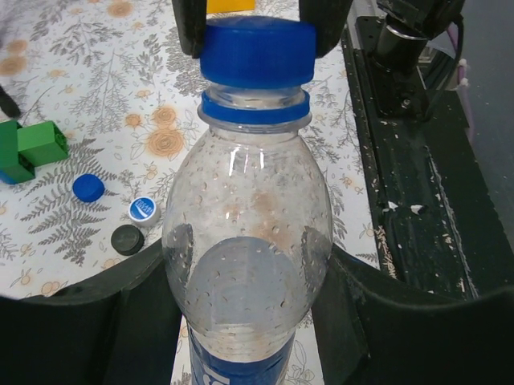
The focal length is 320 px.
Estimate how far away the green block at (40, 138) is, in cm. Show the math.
Real size ≈ 4.4 cm
Endpoints: (37, 124), (46, 163)
Size in pixels = √((46 - 37)² + (163 - 124)²) = 40 px
Distance from the camera = focal length × real size / size in pixels = 320 × 4.4 / 40 = 35.2 cm
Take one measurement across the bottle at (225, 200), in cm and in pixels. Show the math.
Real size ≈ 5.3 cm
Endpoints: (168, 200), (329, 200)
Size in pixels = 329 - 168 = 161 px
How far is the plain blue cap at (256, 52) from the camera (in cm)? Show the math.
Real size ≈ 2.7 cm
Endpoints: (201, 52), (315, 52)
Size in pixels = 315 - 201 = 114 px
Distance from the camera = focal length × real size / size in pixels = 320 × 2.7 / 114 = 7.6 cm
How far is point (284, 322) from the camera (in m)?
0.103
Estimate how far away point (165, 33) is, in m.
0.472
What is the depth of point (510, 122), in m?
0.406
